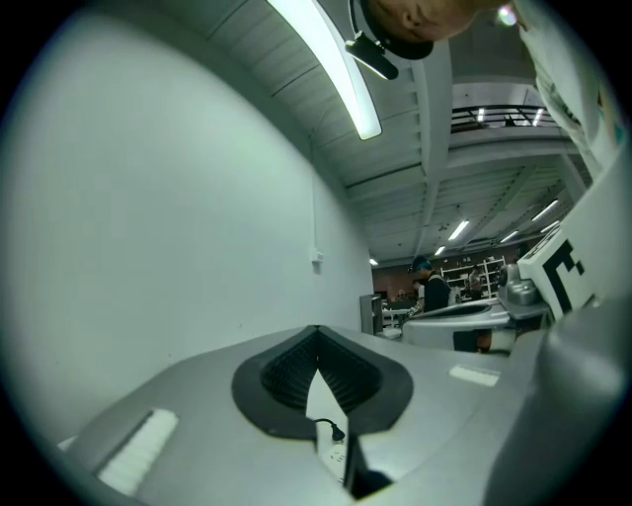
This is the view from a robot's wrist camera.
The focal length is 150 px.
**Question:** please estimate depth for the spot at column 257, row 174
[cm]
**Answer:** Approx. 65.5 centimetres.

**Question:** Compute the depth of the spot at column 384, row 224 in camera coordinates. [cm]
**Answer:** Approx. 338.8 centimetres.

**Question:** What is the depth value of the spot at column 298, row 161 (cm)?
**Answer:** Approx. 102.4 centimetres.

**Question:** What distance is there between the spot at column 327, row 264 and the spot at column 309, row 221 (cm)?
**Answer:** Approx. 34.9 centimetres.

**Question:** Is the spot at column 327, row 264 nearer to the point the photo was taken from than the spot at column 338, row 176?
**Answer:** Yep.

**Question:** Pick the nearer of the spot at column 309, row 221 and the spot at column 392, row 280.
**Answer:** The spot at column 309, row 221.

